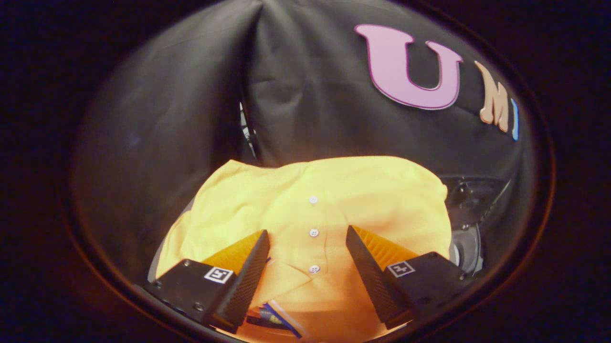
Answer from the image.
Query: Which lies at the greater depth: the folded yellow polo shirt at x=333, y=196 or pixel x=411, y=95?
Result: Pixel x=411, y=95.
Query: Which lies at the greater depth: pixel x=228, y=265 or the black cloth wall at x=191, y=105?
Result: The black cloth wall at x=191, y=105.
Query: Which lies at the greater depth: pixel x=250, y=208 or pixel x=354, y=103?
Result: Pixel x=354, y=103.
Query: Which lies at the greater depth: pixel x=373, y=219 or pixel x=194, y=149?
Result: Pixel x=194, y=149.
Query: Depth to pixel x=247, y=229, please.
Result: About 141 millimeters.
